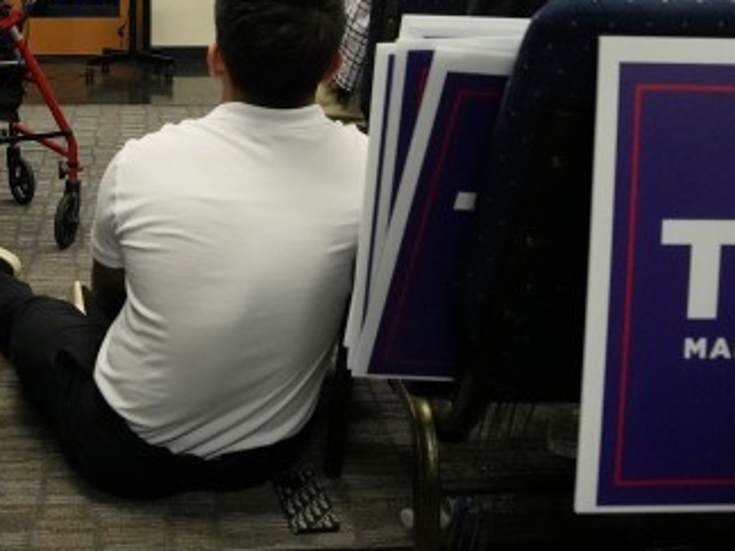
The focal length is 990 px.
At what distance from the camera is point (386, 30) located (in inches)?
84.4

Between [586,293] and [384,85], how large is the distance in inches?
11.5

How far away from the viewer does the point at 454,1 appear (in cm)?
213

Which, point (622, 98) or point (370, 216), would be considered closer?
point (622, 98)

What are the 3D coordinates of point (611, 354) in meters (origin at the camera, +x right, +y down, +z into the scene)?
(0.22, 0.07, 1.00)

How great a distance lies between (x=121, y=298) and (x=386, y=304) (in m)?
0.66

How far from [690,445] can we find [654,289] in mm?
163

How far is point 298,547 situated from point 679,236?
0.79 meters

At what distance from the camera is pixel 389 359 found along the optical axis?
1207 millimetres

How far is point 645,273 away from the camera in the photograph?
3.24 ft

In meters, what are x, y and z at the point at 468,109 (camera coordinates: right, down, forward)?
(0.10, -0.18, 1.05)

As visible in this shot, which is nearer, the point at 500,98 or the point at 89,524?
the point at 500,98

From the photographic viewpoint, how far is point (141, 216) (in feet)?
4.63

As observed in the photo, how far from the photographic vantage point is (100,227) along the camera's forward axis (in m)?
1.51

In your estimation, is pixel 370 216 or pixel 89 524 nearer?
pixel 370 216

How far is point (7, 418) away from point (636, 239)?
1.29m

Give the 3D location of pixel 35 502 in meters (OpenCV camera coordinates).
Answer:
(-0.54, 0.37, 1.57)

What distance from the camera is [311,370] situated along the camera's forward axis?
5.11ft

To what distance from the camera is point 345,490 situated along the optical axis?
1.71 metres

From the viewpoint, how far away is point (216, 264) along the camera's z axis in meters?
1.40

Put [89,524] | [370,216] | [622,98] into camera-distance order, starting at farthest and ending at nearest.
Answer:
[89,524] > [370,216] > [622,98]

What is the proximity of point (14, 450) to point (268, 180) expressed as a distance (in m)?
0.73

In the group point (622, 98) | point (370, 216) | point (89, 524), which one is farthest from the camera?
point (89, 524)
